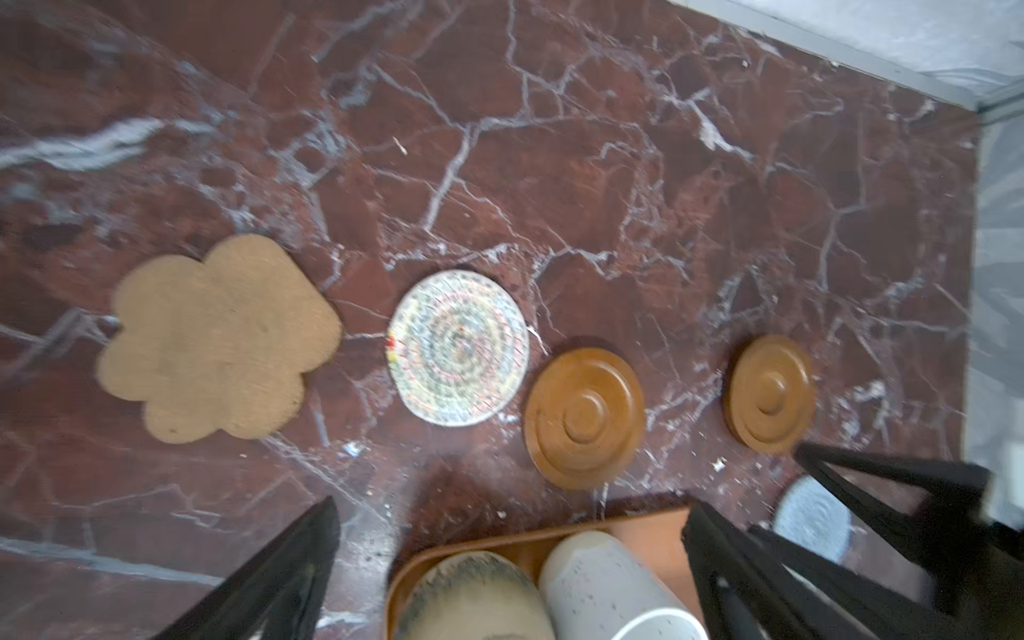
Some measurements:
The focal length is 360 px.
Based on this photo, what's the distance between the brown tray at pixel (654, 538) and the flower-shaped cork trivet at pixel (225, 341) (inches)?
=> 14.4
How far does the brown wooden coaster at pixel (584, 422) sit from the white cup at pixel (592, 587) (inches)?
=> 4.2
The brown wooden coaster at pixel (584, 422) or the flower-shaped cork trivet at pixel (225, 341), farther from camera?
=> brown wooden coaster
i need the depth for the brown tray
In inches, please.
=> 12.8
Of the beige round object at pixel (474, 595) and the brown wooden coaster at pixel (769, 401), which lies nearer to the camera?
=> beige round object
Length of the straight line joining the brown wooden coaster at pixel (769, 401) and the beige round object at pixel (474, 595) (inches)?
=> 12.8
